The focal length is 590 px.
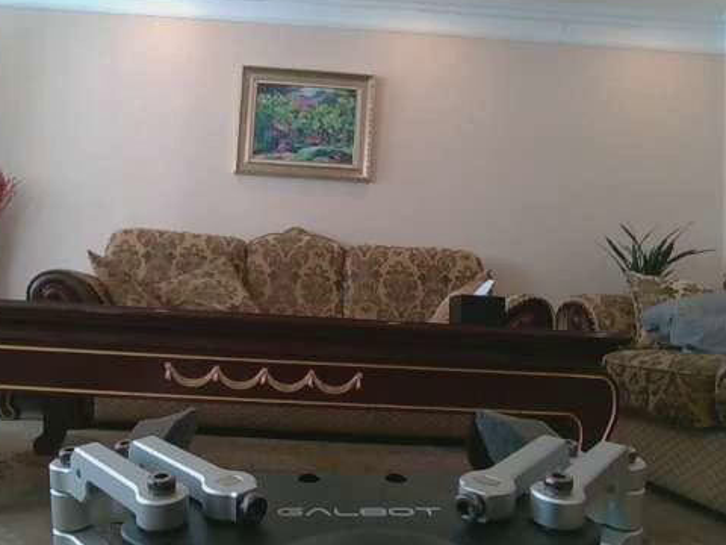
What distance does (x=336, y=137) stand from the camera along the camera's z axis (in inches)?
139.98

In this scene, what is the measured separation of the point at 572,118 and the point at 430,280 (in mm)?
1455

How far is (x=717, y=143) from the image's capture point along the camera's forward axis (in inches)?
152.17

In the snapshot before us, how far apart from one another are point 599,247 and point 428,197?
107.9 cm

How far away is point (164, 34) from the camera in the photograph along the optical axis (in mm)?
3483

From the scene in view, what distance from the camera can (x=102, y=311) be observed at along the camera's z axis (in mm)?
1270

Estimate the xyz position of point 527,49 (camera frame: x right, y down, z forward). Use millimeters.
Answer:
(999, -1370, 3758)

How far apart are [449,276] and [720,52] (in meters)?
2.35

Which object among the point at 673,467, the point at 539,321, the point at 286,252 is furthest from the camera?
the point at 286,252

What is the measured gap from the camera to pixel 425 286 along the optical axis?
125.71 inches

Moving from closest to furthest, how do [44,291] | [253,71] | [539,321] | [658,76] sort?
[44,291]
[539,321]
[253,71]
[658,76]

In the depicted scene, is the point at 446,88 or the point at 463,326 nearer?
the point at 463,326

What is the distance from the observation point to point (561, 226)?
12.099ft

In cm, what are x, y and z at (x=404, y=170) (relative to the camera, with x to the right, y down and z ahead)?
(24.0, -60.9, 359.8)

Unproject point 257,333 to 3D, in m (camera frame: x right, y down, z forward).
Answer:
(-0.243, 0.141, 1.342)

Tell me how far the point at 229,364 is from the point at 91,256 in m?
1.63

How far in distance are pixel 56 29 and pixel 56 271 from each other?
1.83 metres

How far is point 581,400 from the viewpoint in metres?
1.44

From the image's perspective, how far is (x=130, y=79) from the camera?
11.267 feet

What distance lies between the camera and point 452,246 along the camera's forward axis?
3.60 meters

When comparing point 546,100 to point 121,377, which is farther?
point 546,100

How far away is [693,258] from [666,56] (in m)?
1.27

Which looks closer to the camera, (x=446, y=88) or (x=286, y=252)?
(x=286, y=252)
